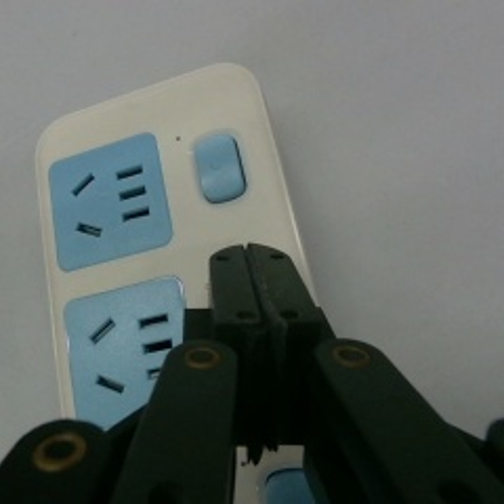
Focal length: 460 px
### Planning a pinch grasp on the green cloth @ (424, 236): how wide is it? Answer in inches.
No green cloth in view, so I can't say.

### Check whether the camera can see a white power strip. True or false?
true

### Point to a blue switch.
(221, 171)

